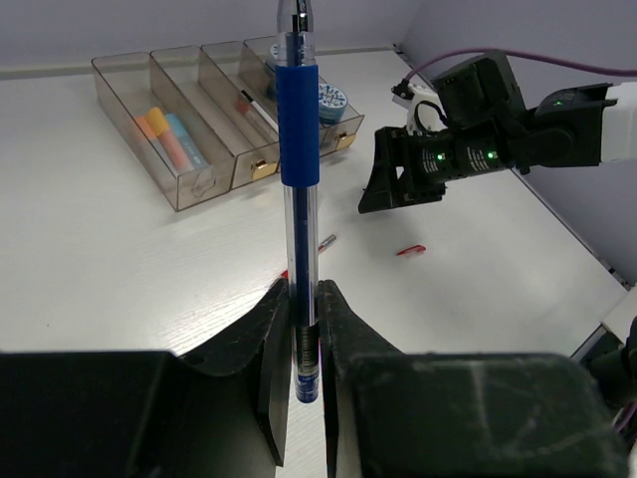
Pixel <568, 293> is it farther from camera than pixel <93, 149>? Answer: yes
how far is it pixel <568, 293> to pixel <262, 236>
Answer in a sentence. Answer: It's about 19.9 inches.
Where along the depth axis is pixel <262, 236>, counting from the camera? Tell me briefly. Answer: 19.7 inches.
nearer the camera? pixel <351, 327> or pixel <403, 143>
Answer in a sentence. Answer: The closer one is pixel <351, 327>.
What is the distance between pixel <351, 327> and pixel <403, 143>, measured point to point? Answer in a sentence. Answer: The distance is about 16.4 inches.
